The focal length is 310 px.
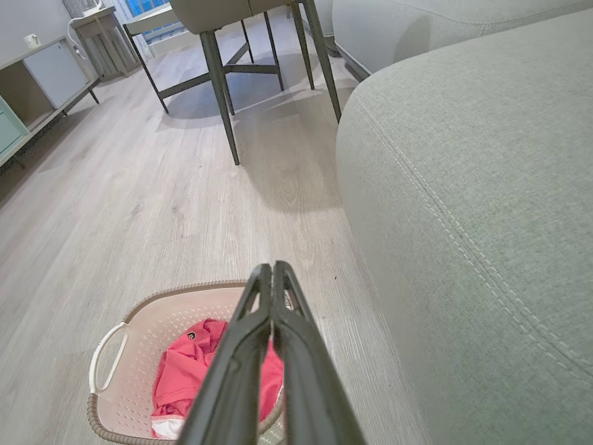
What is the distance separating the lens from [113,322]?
68.2 cm

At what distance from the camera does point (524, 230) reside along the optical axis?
22.6cm

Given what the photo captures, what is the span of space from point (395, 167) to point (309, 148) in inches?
28.16

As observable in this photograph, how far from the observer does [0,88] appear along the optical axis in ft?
5.426

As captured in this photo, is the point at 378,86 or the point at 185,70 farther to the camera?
the point at 185,70

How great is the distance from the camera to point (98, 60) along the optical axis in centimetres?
262.0

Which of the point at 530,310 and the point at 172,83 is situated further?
the point at 172,83

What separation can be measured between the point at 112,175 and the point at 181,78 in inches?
50.39

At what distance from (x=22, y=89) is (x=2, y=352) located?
1.798 metres

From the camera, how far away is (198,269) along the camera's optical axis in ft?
2.445

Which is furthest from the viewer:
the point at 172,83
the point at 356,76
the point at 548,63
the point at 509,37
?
the point at 172,83

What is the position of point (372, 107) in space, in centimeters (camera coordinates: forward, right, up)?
(42.3, 10.2, 15.7)

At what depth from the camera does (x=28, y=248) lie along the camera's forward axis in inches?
40.30

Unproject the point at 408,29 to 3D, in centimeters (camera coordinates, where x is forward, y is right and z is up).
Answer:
(76.6, 27.7, 47.8)

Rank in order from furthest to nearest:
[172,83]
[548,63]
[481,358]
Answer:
[172,83], [548,63], [481,358]

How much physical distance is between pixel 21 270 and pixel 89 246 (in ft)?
0.891

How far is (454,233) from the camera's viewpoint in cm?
25.8

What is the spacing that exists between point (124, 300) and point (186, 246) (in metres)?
0.203

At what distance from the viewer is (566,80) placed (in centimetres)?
31.0

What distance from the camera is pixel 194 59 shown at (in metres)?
2.556

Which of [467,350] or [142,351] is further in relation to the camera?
[142,351]

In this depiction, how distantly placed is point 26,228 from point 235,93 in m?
1.171

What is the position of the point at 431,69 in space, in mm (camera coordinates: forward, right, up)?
(408, 176, 200)
